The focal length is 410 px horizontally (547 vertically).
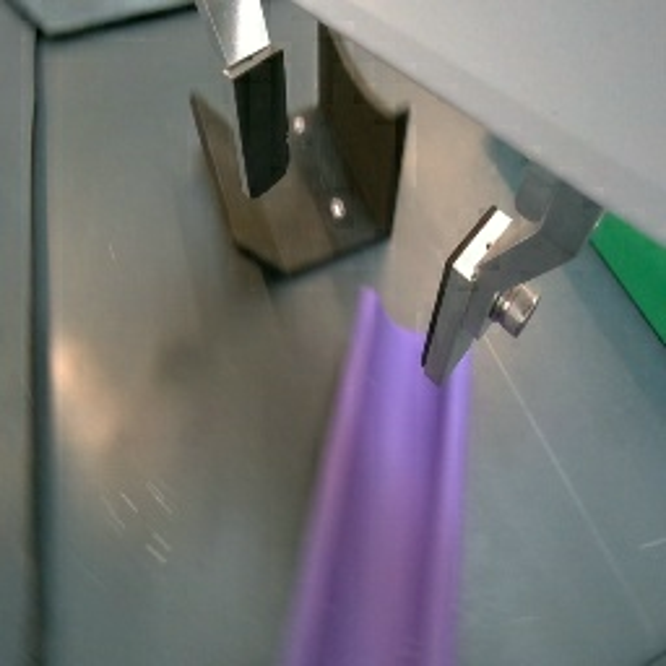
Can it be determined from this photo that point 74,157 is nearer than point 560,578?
No

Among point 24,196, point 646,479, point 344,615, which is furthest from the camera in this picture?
point 24,196

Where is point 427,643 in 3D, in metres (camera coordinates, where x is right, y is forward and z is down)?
(0.037, 0.145, 0.084)

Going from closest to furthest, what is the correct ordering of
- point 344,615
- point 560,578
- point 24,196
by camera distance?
point 344,615 < point 560,578 < point 24,196

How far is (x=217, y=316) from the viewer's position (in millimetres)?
250

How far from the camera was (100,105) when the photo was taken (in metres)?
0.34

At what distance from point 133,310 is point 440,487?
19.5cm

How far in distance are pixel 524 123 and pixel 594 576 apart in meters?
0.19

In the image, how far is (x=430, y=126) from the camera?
1.094ft

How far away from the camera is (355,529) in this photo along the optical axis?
176 mm

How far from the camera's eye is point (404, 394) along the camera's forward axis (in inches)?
8.17

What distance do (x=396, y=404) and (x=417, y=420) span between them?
0.01 meters

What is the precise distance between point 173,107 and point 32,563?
0.27 meters

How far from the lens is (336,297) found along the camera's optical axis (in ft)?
0.84

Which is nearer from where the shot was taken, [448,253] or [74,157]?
[448,253]

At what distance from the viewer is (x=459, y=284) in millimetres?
116

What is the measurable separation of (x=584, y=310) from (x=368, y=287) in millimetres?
136

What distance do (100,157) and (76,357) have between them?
0.461 ft

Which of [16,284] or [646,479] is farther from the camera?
[16,284]

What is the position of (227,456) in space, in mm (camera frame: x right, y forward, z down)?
(-51, 211, 48)

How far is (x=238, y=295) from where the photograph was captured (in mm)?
256

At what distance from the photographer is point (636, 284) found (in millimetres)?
252

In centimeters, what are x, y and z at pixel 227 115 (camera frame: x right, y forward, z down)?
(-8.1, 33.7, -13.6)
